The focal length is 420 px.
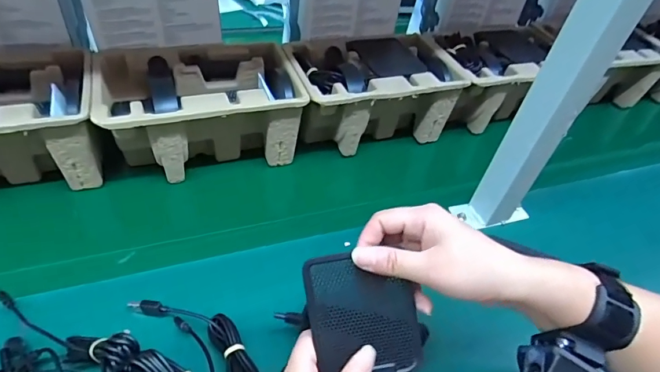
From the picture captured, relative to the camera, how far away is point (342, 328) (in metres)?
0.314

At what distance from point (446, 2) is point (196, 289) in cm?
57.0

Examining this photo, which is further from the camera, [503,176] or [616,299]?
[503,176]

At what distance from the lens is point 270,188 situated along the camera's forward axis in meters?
0.590

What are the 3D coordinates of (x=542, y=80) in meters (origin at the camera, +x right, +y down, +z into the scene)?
(0.204, -0.101, 0.399)

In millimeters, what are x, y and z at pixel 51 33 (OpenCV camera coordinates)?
(-332, -182, 497)

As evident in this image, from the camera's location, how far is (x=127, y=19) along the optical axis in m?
0.487

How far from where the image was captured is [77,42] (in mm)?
524

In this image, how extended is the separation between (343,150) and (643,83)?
577 millimetres

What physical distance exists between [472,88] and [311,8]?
245 millimetres

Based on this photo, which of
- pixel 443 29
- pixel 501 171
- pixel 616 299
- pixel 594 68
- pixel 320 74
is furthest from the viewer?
pixel 443 29

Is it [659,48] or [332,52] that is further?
[659,48]

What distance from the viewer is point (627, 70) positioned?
0.731 m

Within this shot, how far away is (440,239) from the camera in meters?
0.291

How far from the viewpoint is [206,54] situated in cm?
53.3

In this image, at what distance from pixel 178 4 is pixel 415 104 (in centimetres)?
32.6

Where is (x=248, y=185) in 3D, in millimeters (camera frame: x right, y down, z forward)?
(-114, -1, 581)

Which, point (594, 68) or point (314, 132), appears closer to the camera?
point (594, 68)

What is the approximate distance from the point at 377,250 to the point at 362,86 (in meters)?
0.294

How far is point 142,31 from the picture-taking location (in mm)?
503

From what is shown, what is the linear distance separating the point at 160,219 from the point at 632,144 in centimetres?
92.1

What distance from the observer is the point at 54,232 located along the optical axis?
518 millimetres

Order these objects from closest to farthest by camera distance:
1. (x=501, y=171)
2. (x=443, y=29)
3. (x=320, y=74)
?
(x=501, y=171), (x=320, y=74), (x=443, y=29)
